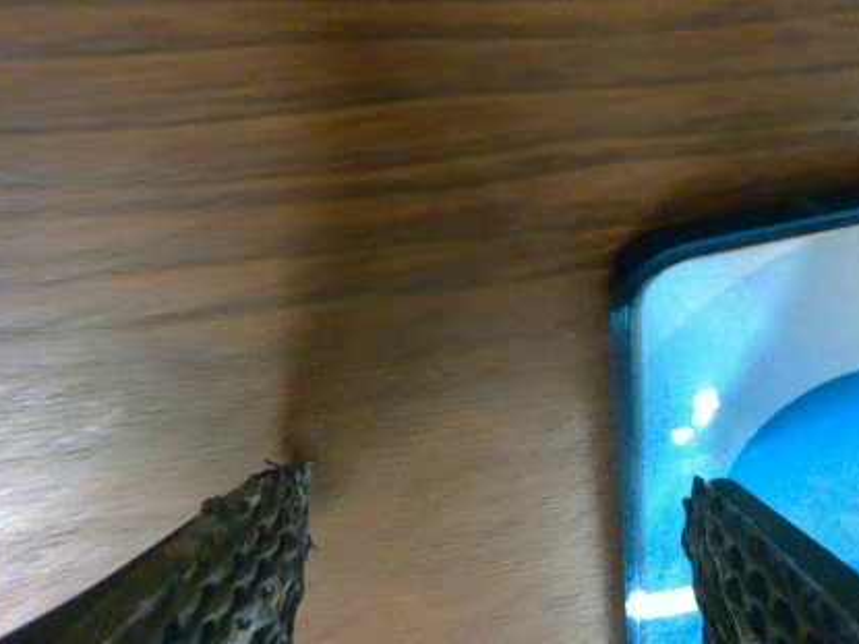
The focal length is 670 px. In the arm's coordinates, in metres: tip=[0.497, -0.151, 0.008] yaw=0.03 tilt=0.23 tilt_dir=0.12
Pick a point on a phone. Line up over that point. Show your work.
Phone: pixel (843, 330)
Where the gripper would land: (484, 444)
Offset right in the picture ≈ 0.050 m
Offset up in the picture ≈ 0.024 m
Picture right, in the arm's axes = (cos(yaw), sin(yaw)) = (cos(0.03), sin(0.03)) = (1.000, 0.030)
Picture up, in the arm's axes = (-sin(yaw), cos(yaw)) = (-0.030, 1.000)
Move = offset right * picture right + offset up * picture up = 0.050 * (1.000, 0.030) + 0.024 * (-0.030, 1.000) = (0.049, 0.026) m
Goal = tip + move = (0.497, -0.151) + (0.049, 0.026) = (0.546, -0.125) m
Distance to move = sqrt(0.049^2 + 0.026^2) = 0.055 m
Lined up already (within 0.02 m)? 0.055 >= 0.02, so no
